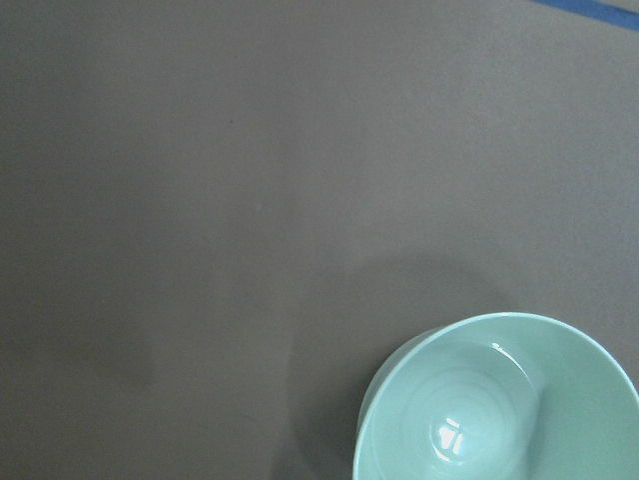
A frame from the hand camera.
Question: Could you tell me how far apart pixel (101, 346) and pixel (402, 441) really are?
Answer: Around 13.7 centimetres.

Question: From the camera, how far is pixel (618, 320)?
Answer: Close to 22.6 centimetres.

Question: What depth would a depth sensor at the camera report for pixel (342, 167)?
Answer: I'd estimate 21.2 centimetres.

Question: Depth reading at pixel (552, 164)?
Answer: Around 22.5 centimetres.

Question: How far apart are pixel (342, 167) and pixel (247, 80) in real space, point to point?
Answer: Best guess: 5.8 centimetres.

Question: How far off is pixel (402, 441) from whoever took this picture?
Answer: Pixel (402, 441) sits about 20.6 centimetres away.

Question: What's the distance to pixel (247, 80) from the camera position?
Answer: Maybe 20.8 centimetres.

